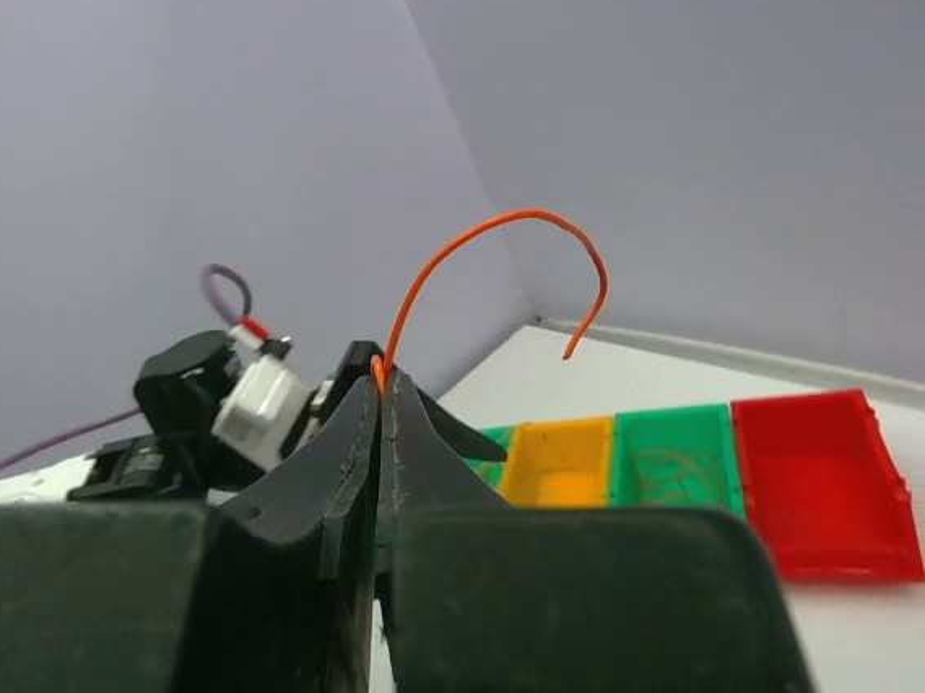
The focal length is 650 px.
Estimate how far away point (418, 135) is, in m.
0.979
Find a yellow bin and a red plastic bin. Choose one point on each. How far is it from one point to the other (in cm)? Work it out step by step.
Yellow bin: pixel (558, 464), depth ≈ 78.0 cm
Red plastic bin: pixel (825, 490), depth ≈ 62.3 cm
Gap in the image plane ≈ 22.6 cm
Depth gap = 78.0 − 62.3 = 15.7 cm
Total distance = √(gap in the image plane² + depth gap²) = √(22.6² + 15.7²) = 27.5 cm
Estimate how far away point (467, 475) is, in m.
0.087
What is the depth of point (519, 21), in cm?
82.3
